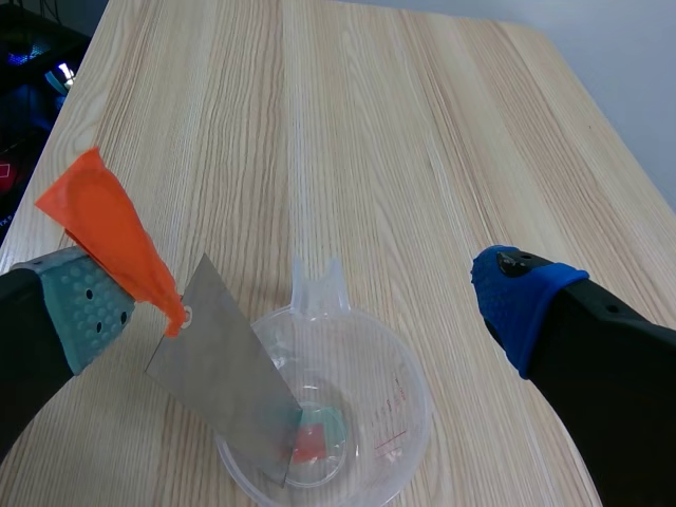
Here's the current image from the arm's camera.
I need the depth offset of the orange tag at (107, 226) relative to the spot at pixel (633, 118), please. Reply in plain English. About -21.3 in.
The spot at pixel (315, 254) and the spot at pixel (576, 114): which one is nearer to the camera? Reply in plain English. The spot at pixel (315, 254), by the look of it.
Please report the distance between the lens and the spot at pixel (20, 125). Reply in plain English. The depth is 38.9 in.
